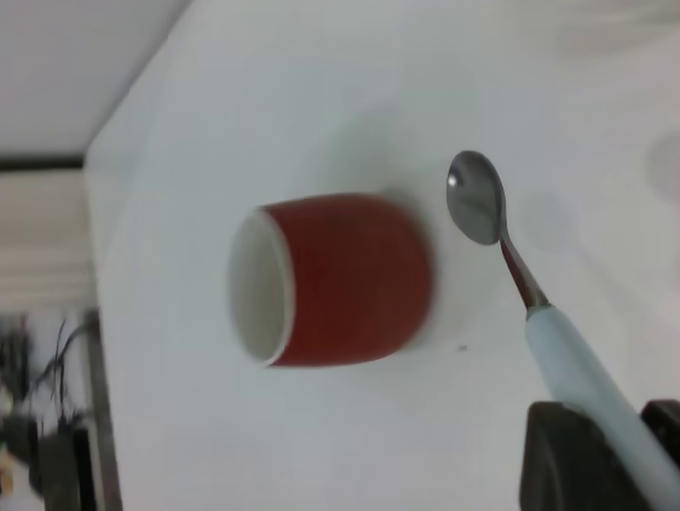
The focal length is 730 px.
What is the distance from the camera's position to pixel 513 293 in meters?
0.344

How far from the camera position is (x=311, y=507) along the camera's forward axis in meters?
0.514

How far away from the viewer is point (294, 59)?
49.8 centimetres

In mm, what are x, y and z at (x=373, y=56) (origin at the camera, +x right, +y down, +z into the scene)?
(19, -114, 424)

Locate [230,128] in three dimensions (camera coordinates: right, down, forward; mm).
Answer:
(-88, -101, 586)

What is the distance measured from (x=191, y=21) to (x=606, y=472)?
0.609 metres

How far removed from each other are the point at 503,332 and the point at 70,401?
4.062ft

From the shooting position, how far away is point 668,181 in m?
0.278

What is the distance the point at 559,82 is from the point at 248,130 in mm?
293

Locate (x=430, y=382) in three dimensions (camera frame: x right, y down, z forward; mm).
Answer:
(48, 68, 398)

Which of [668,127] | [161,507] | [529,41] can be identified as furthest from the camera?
[161,507]

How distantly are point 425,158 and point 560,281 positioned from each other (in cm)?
10.6

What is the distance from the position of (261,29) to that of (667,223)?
1.133ft

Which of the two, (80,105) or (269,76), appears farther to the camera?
(80,105)

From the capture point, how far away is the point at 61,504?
140.2 cm

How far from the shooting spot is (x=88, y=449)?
1312 mm

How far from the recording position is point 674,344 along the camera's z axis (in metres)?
0.280

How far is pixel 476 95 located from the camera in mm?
358

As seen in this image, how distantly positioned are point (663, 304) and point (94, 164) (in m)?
0.778

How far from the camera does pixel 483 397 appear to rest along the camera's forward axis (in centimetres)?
36.5

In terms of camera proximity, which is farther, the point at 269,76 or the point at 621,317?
the point at 269,76

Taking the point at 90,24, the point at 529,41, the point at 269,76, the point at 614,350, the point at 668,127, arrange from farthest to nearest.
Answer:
the point at 90,24 → the point at 269,76 → the point at 529,41 → the point at 614,350 → the point at 668,127

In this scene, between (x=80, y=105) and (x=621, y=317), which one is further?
(x=80, y=105)
